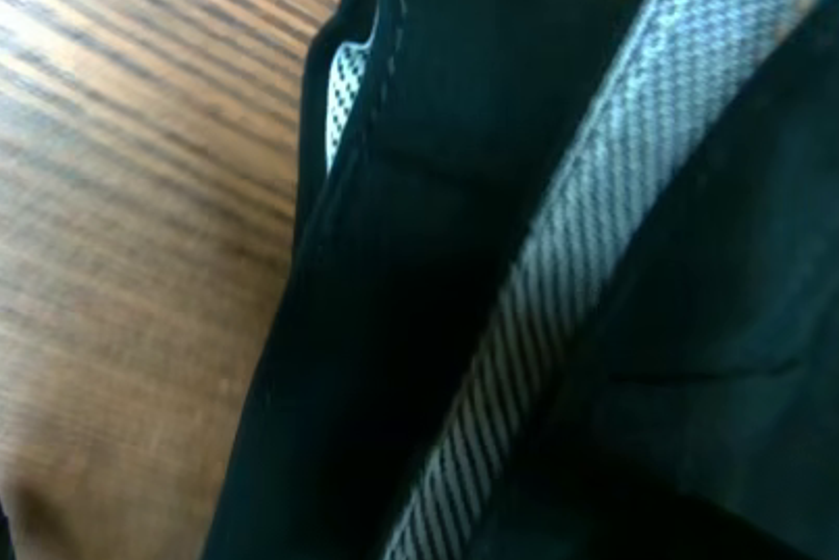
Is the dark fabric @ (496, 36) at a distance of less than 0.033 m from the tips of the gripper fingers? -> no
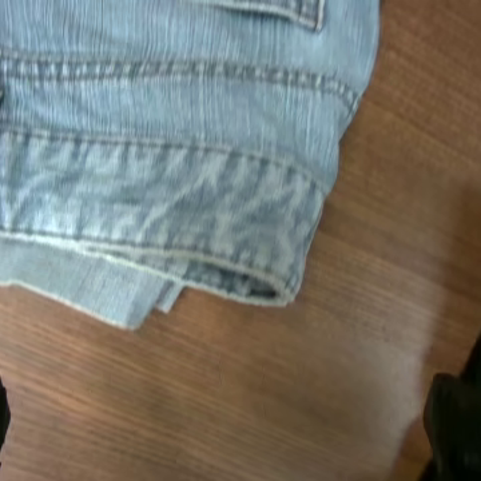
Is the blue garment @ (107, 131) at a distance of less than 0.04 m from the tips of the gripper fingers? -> no
